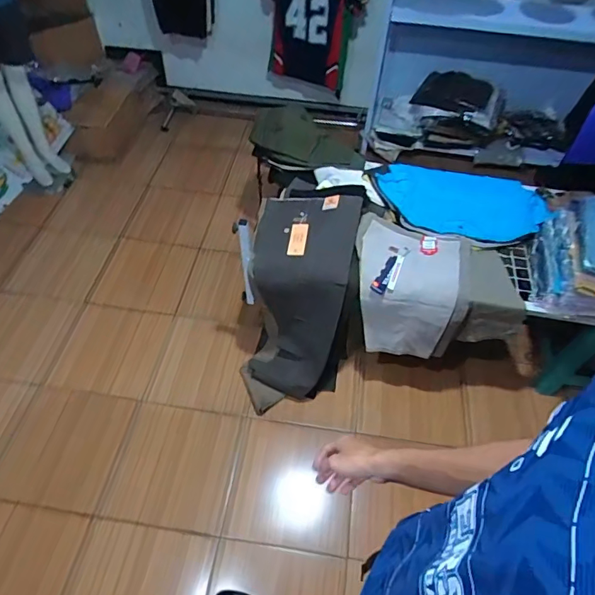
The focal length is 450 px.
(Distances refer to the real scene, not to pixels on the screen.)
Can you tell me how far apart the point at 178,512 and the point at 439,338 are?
108.0 centimetres

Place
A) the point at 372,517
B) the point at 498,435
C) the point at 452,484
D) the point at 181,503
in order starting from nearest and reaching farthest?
the point at 452,484 < the point at 372,517 < the point at 181,503 < the point at 498,435

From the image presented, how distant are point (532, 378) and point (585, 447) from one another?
185.3 centimetres

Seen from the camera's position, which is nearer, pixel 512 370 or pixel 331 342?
pixel 331 342

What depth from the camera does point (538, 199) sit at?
1832mm

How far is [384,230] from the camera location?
1571mm

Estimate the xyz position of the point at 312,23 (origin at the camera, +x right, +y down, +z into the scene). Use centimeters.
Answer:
(8.8, -155.4, 254.9)

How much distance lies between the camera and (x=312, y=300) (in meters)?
1.533

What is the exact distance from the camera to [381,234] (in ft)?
5.126

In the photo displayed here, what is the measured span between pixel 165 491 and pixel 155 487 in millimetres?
37

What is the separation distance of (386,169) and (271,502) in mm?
1340

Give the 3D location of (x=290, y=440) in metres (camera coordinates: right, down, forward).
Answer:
(-0.028, 0.547, 1.713)

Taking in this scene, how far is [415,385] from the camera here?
1.858 m

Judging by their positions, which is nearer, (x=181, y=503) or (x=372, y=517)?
(x=372, y=517)

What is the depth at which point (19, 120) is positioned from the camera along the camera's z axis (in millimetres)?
2290

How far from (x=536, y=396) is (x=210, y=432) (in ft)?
4.381

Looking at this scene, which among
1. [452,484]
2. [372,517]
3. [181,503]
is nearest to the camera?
[452,484]

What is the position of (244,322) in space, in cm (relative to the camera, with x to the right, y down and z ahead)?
(-23.1, 10.9, 197.1)

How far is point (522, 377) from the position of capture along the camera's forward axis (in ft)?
6.343

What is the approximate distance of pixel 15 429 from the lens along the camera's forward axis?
168.6cm

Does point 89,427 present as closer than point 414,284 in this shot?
No

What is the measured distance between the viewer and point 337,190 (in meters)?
1.692

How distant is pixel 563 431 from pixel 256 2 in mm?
2819
